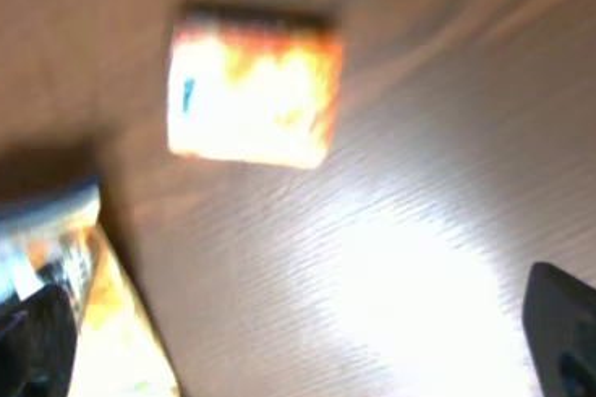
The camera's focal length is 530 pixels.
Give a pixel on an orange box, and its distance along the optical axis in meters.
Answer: column 253, row 83, 0.22 m
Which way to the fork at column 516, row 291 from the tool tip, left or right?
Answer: I don't see the fork anywhere in the frame.
